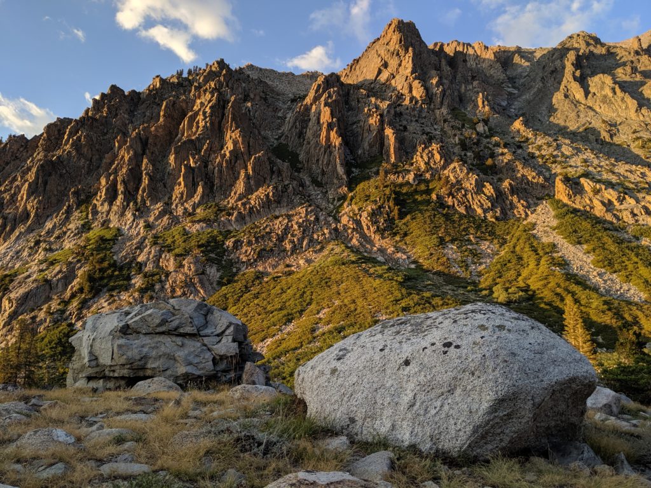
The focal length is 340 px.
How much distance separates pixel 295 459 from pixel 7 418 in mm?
7493

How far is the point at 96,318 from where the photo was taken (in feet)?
65.6

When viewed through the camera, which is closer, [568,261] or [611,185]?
[568,261]

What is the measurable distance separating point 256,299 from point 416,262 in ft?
95.3

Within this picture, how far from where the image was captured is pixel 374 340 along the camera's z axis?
30.5 ft

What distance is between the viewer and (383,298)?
140 ft

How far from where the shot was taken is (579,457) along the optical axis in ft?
23.4

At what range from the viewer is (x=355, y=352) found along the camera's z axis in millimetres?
9219

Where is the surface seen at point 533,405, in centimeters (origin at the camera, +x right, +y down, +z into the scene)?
(414, 321, 687)

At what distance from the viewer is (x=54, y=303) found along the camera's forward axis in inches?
2323

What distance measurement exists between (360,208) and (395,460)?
239 feet

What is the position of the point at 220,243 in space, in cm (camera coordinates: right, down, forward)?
(-2156, -7, 7100)

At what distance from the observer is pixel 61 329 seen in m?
51.6

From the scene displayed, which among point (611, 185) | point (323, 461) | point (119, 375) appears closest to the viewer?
point (323, 461)

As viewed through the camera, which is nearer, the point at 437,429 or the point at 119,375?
the point at 437,429

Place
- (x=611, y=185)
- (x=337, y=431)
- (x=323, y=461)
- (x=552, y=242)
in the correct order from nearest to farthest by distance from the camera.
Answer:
(x=323, y=461) < (x=337, y=431) < (x=552, y=242) < (x=611, y=185)

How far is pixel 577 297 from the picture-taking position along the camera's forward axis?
45.4 metres

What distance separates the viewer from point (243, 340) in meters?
19.9

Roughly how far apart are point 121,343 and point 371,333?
13.9 meters

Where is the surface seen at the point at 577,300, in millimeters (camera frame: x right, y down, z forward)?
(32563, 7350, 44500)

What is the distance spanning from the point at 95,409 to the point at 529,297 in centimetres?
5056

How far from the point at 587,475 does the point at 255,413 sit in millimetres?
7101

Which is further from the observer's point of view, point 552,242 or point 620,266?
point 552,242
